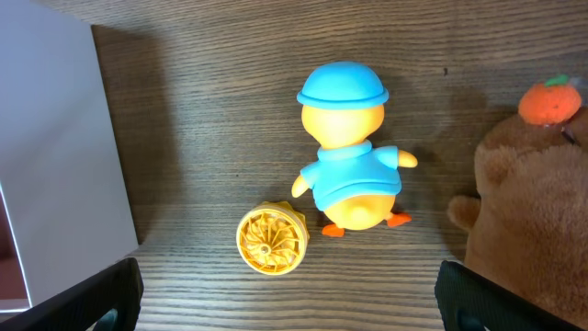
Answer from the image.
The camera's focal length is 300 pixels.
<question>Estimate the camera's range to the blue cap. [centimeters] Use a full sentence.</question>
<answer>In this image, the depth of the blue cap is roughly 16.4 centimetres.</answer>
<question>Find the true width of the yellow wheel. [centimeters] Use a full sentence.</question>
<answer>The yellow wheel has a width of 5.2 centimetres.</answer>
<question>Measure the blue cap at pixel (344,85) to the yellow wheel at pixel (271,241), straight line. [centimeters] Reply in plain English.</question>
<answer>Straight-line distance, the blue cap to the yellow wheel: 11.5 centimetres.</answer>
